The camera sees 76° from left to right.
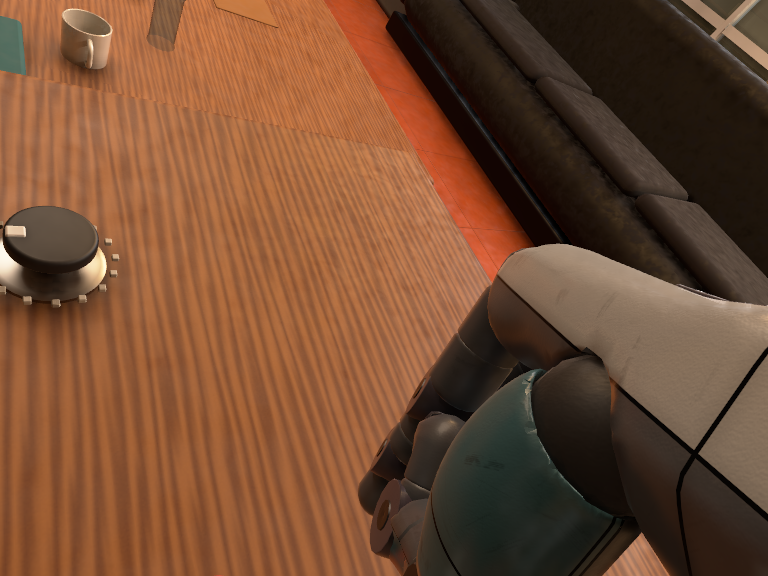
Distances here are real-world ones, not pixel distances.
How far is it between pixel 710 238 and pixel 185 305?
2611mm

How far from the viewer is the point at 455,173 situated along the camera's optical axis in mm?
2865

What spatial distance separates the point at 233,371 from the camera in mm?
482

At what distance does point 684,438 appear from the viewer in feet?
0.232

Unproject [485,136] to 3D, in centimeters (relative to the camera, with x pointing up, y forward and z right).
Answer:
(92.5, 300.1, 62.0)

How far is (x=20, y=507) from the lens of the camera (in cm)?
33.9

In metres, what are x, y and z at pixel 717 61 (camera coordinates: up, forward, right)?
(1.259, 2.732, 1.853)

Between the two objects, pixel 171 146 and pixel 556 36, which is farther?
pixel 556 36

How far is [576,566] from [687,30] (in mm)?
3616

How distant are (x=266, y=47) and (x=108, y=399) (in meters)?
1.574

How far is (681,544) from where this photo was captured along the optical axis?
69 millimetres

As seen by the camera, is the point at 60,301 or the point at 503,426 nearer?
the point at 503,426

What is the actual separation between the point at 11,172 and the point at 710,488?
61.5cm

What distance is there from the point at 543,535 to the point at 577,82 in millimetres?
3481

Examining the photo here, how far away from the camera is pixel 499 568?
9.4cm

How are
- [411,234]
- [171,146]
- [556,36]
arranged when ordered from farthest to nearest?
1. [556,36]
2. [411,234]
3. [171,146]

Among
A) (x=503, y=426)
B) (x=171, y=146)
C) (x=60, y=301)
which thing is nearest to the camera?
(x=503, y=426)

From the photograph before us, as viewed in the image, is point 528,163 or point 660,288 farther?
point 528,163

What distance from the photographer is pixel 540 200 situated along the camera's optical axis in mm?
2741

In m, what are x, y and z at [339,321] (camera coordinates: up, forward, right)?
(-0.040, 0.592, -0.054)

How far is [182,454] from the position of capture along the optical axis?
0.412 metres

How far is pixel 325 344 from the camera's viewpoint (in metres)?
0.560

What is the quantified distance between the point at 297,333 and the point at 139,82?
1026 millimetres
